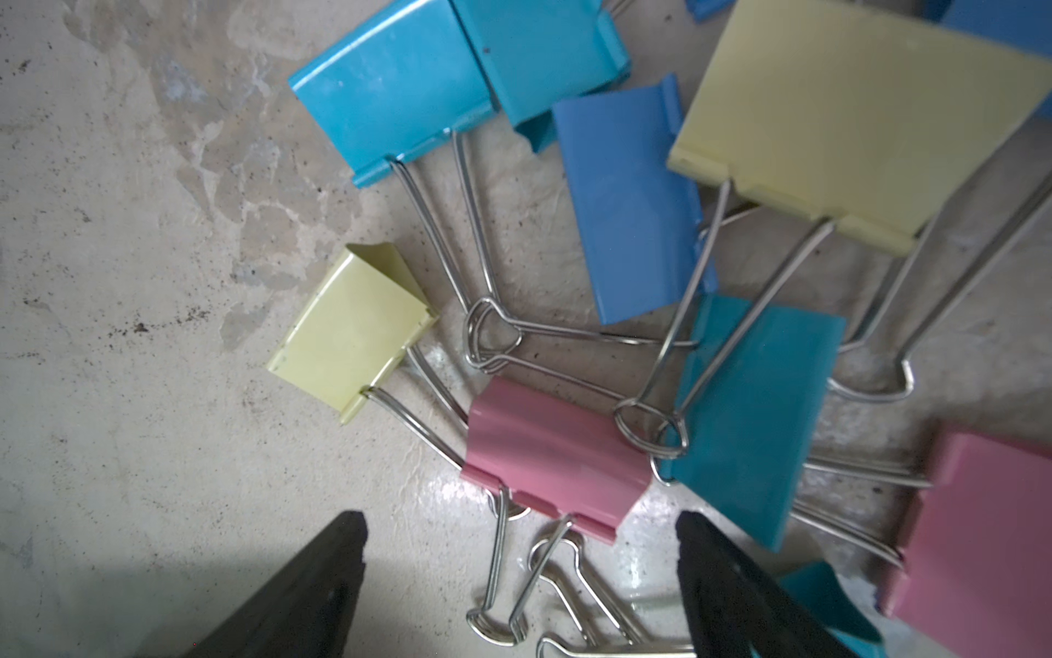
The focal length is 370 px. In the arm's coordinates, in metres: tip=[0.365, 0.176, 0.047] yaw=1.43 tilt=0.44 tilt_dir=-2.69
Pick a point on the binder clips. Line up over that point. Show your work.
Binder clips: at (555, 455)
Going straight down, the gripper lands at: (537, 498)
Error right in the image ≈ 0.005 m
Error up in the image ≈ 0.015 m
Image right, in the arm's axes = (cos(yaw), sin(yaw)) = (cos(1.43), sin(1.43)) = (0.140, 0.990)
Image up, in the arm's axes = (-sin(yaw), cos(yaw)) = (-0.990, 0.140)
Move = error right * image right + error up * image up = 0.005 * (0.140, 0.990) + 0.015 * (-0.990, 0.140) = (-0.014, 0.007) m
Goal = tip + move = (0.365, 0.176) + (-0.014, 0.007) = (0.351, 0.183) m
Distance to move = sqrt((-0.014)^2 + 0.007^2) = 0.016 m
Lined up already (within 0.02 m)? 0.016 < 0.02, so yes
